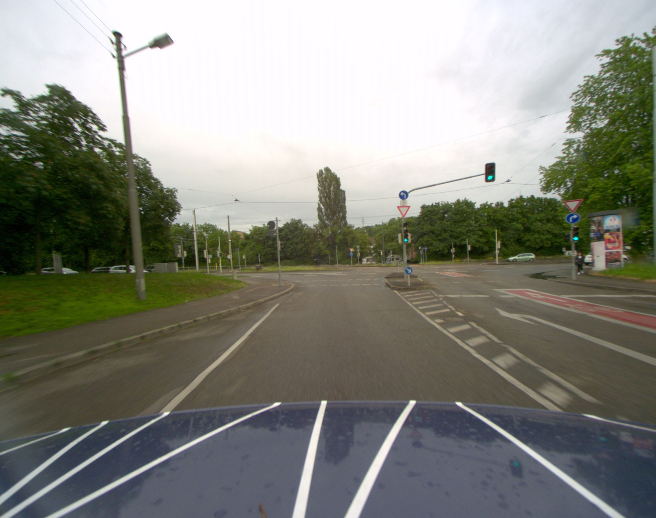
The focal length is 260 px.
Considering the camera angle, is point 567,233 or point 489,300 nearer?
point 489,300

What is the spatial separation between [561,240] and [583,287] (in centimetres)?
5159

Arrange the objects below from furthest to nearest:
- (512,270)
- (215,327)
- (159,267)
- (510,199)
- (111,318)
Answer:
1. (510,199)
2. (512,270)
3. (159,267)
4. (111,318)
5. (215,327)

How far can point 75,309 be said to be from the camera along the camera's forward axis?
7873 mm

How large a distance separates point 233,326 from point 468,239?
5565 centimetres

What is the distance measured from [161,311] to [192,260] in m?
57.5

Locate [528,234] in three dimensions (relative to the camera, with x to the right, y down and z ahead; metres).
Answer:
(41.09, -4.96, 54.83)

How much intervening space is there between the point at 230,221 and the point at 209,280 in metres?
48.8

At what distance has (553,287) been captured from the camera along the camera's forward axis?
1370 centimetres

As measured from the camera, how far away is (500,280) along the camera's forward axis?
17.6 m

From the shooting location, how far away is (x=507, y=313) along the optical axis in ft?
26.3

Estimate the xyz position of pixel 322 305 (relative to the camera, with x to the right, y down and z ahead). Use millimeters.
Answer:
(-226, 1813, 10131)

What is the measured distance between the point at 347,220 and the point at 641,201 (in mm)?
51358

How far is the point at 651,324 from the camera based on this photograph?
614cm

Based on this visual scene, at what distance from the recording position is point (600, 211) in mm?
21335

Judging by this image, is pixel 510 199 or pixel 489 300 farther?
pixel 510 199

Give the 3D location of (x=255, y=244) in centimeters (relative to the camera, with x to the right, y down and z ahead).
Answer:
(-1743, -332, 6245)

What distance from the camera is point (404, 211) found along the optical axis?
1625 cm

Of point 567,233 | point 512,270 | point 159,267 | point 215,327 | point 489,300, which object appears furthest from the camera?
point 567,233

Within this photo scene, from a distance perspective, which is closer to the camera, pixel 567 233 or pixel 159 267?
pixel 159 267

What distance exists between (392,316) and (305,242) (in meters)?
51.7

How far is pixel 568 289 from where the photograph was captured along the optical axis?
12.8 m

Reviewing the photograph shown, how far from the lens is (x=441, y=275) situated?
23.0m
